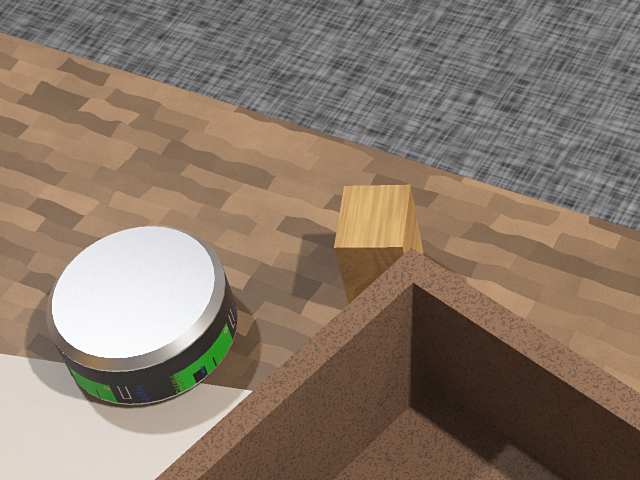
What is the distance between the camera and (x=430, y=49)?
1858mm

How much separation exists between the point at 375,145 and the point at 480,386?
116.3 centimetres

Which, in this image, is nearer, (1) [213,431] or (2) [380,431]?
(1) [213,431]

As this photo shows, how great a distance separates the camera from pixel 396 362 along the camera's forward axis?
0.619 meters

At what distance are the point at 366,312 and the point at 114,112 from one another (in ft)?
0.898

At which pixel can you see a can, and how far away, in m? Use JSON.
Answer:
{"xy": [142, 314], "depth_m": 0.664}

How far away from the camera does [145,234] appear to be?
697 millimetres

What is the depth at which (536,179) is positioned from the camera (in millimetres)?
1684

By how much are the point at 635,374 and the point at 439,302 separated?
0.107 m

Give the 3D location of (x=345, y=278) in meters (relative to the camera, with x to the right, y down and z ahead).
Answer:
(0.012, 0.018, 0.669)

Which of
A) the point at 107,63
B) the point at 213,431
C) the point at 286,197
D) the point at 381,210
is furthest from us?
the point at 107,63

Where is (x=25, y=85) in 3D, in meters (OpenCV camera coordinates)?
(-0.168, -0.088, 0.838)

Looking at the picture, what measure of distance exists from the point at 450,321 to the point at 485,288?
0.094m

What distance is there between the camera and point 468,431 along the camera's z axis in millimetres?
632

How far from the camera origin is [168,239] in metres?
0.692

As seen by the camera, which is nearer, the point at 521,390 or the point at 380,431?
the point at 521,390

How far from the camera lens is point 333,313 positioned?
69.1 centimetres

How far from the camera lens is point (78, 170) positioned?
2.575 feet
